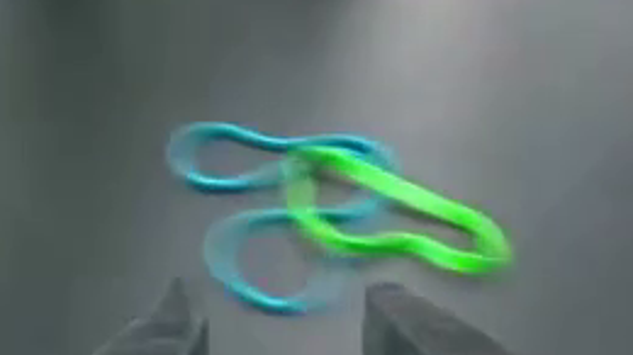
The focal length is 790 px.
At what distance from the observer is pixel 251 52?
0.306 metres

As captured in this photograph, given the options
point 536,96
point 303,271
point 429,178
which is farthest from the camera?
point 536,96

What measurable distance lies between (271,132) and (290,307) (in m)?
0.070

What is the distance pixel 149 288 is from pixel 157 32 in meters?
0.113

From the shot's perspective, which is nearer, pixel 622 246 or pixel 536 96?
pixel 622 246

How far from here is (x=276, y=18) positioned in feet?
1.046

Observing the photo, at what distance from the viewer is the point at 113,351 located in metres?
0.080

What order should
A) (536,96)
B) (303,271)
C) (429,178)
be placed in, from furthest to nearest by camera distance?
(536,96), (429,178), (303,271)

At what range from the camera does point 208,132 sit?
0.278 metres

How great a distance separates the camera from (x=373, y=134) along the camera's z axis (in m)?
0.289

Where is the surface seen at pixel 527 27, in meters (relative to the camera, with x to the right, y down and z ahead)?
(0.084, -0.061, 0.334)

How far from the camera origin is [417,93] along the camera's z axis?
303 mm

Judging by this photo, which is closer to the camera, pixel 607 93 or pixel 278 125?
pixel 278 125

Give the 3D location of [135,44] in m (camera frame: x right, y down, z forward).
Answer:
(-0.071, -0.052, 0.301)

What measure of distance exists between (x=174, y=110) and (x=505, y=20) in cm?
14.3

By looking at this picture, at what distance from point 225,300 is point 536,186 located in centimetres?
11.7

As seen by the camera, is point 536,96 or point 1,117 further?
point 536,96

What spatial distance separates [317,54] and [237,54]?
3.1cm

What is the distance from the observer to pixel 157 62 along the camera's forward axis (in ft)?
0.975

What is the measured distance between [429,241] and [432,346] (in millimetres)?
175

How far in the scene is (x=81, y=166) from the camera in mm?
264

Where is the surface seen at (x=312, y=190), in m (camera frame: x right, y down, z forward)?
(-0.002, 0.005, 0.270)

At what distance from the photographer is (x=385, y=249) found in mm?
258
